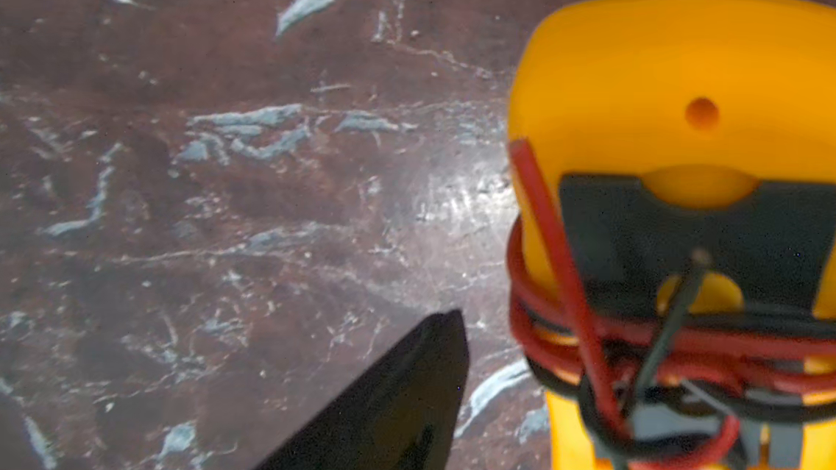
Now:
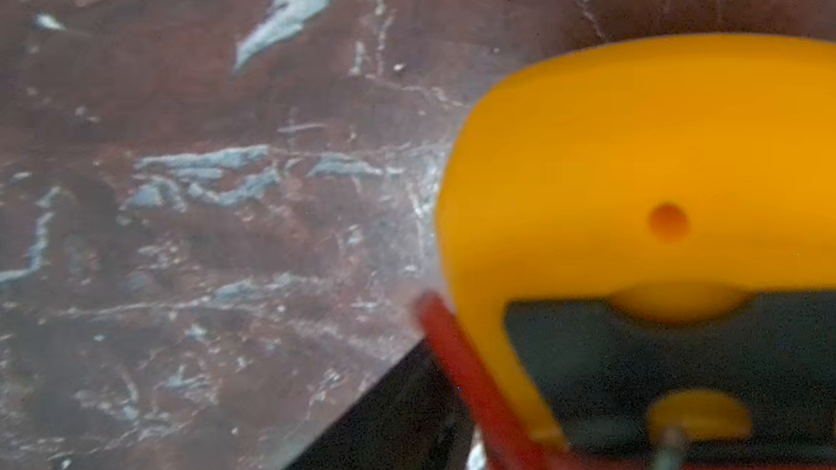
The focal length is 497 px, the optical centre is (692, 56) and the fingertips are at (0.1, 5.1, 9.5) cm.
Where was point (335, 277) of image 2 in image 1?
[356, 225]
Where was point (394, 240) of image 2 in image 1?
[408, 190]
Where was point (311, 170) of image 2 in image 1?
[338, 126]
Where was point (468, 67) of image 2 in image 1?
[473, 32]
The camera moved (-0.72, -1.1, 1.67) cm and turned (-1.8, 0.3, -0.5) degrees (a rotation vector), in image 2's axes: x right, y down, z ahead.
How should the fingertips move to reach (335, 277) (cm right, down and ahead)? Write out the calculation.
Same point in image 1: (356, 225)
Lens distortion: small
With the camera's turn undone = (356, 225) rotated by (1.8, -0.3, 0.5) degrees = (354, 205)
Shift in y = 205 - 277 = -72 px
Pixels from centre = 205 - 56 = 149 px
Depth = (focal length × move down - pixels from centre × move ahead) / shift = (497 × (-1.1) - 149 × 1.67) / (-72) = (-546.7 - 248.83) / (-72) = -795.53 / (-72) = 11.0 cm
Right of the camera ≈ -7.9 cm
Down from the camera ≈ 4.6 cm
From the fingertips = (right, down, depth) - fingertips = (-7.9, 4.6, 11.0) - (0.1, 5.1, 9.5) = (-8.0, -0.5, 1.5) cm
If I closed now, would that point be between the fingertips? no
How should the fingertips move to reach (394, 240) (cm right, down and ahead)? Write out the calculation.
Same point in image 1: (408, 190)
Lens distortion: small
With the camera's turn undone = (408, 190) rotated by (1.8, -0.3, 0.5) degrees = (406, 171)
Shift in y = 171 - 240 = -69 px
Pixels from centre = 171 - 56 = 115 px
Depth = (focal length × move down - pixels from centre × move ahead) / shift = (497 × (-1.1) - 115 × 1.67) / (-69) = (-546.7 - 192.05) / (-69) = -738.75 / (-69) = 10.7 cm
Right of the camera ≈ -6.4 cm
Down from the camera ≈ 3.7 cm
From the fingertips = (right, down, depth) - fingertips = (-6.4, 3.7, 10.7) - (0.1, 5.1, 9.5) = (-6.5, -1.4, 1.2) cm
If I closed now, would that point be between the fingertips? no
